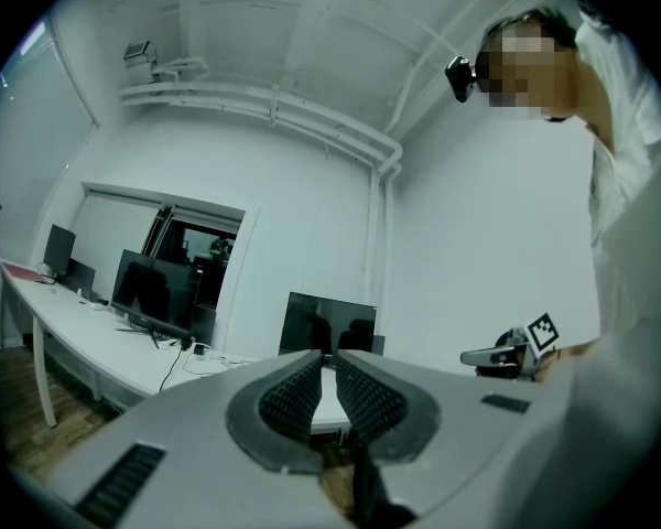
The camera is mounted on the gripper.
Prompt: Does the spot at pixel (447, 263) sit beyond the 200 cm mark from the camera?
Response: No.

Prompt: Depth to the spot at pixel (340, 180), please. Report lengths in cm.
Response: About 161.8 cm.

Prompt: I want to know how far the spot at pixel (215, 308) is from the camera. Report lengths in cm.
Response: About 114.6 cm.

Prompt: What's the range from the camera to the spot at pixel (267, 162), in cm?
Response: About 136.2 cm.

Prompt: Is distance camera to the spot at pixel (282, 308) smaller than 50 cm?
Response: No.

